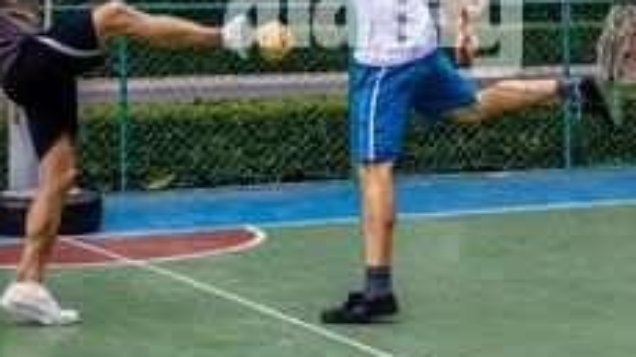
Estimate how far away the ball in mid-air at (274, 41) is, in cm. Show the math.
Endpoints: (255, 41), (294, 41)
Physical size ≈ 17.8 cm
Apparent size = 294 − 255 = 39 px
Focal length ≈ 1890 px
Distance from the camera = focal length × physical size ÷ apparent size = 1890 × 17.8 ÷ 39 = 862.6 cm
